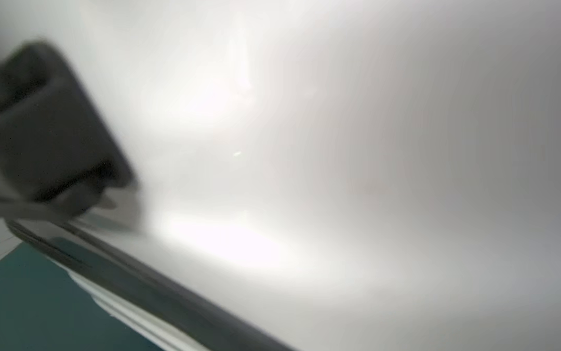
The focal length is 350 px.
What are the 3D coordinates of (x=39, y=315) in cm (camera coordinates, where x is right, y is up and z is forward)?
(-28.2, -15.2, 37.1)

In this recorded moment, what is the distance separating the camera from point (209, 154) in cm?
6.1

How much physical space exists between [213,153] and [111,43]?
25 mm

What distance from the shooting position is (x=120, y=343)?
294mm

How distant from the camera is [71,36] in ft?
0.203

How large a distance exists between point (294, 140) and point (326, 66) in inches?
0.44

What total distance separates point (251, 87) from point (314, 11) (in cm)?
1.3

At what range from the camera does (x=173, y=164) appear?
0.065 meters

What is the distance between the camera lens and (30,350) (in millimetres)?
329

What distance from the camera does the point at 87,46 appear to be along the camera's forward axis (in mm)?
61

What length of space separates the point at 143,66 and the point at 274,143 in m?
0.025

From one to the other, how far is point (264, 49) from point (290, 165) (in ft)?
0.055

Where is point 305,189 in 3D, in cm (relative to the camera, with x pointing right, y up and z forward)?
(0.4, -0.2, 5.9)

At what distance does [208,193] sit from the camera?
6.8 cm

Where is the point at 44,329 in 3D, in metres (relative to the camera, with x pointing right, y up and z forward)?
(-0.258, -0.157, 0.346)

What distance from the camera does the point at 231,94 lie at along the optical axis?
56 mm

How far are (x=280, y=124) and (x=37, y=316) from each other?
17.78 inches

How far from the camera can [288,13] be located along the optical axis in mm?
49
